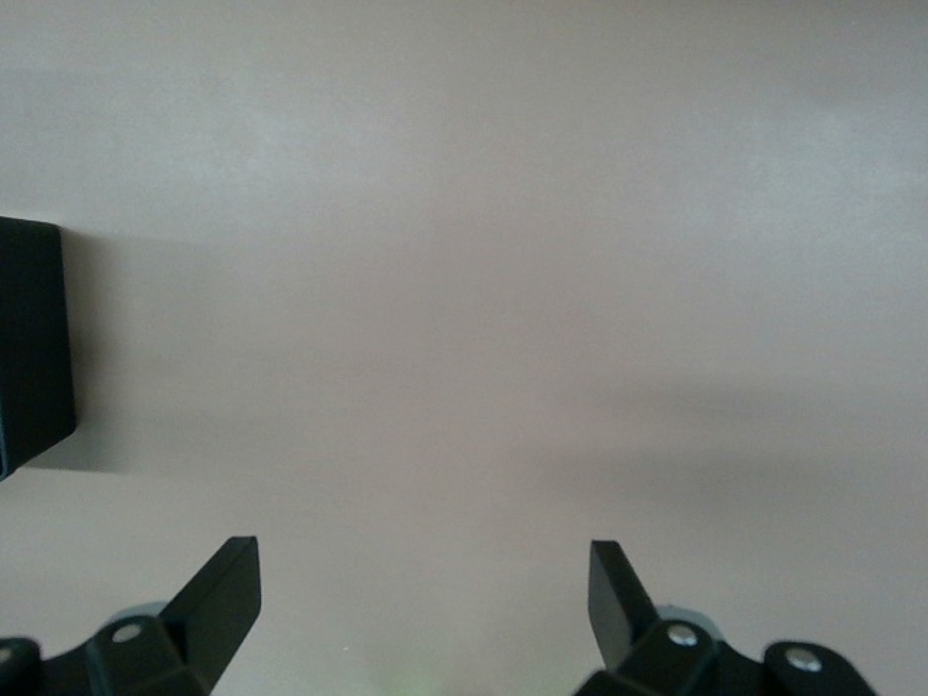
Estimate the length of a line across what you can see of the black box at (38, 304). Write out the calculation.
Real size: about 21.9 cm
Endpoints: (38, 222), (38, 453)
Size in the image = 453 - 222 = 231 px
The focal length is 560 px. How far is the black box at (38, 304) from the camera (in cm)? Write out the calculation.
Depth = focal length * real size / size in the image = 560 * 21.9 / 231 = 53.1 cm
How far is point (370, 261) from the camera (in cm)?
55.2
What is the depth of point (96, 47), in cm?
51.9
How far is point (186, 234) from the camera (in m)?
0.55
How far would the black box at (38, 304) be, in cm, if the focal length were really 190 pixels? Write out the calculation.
Depth = focal length * real size / size in the image = 190 * 21.9 / 231 = 18.0 cm
